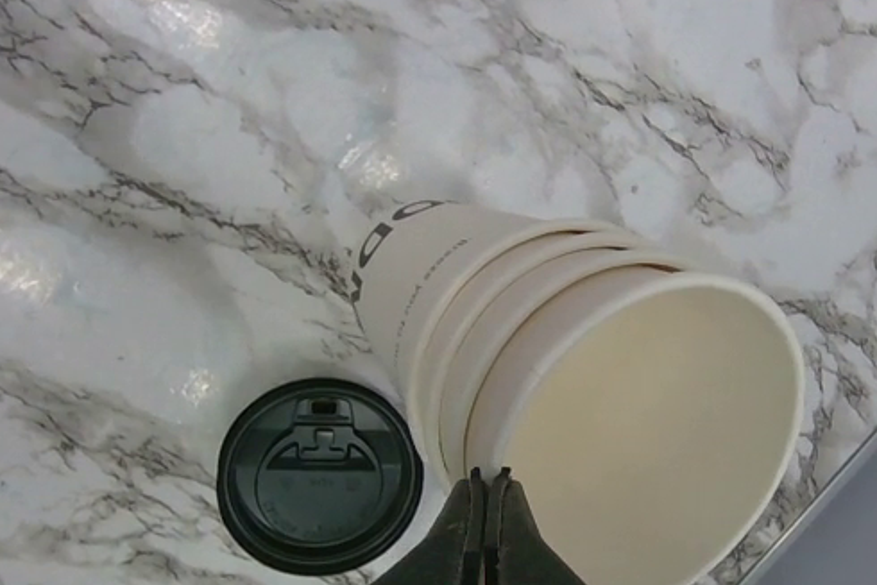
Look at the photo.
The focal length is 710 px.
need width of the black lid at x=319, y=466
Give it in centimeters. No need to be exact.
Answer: 9 cm, roughly.
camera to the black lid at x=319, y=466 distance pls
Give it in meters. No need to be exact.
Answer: Around 0.33 m.
